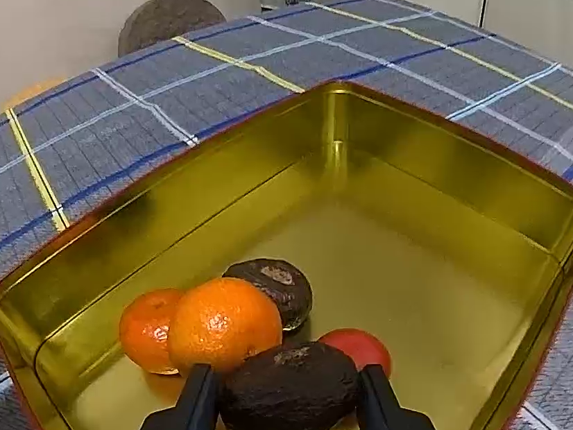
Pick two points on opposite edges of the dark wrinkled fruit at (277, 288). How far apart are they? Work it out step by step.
Physical size ≈ 3.7 cm
Endpoints: (248, 260), (308, 317)
Size in the image = √((308 - 248)² + (317 - 260)²) = 83 px
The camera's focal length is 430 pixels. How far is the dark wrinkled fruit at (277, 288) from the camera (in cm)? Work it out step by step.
Depth = focal length × physical size / size in the image = 430 × 3.7 / 83 = 19.2 cm
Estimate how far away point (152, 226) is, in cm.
20.8
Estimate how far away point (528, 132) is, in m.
0.302
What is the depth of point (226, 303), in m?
0.139
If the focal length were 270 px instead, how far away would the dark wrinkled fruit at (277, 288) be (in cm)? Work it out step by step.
Depth = focal length × physical size / size in the image = 270 × 3.7 / 83 = 12.0 cm
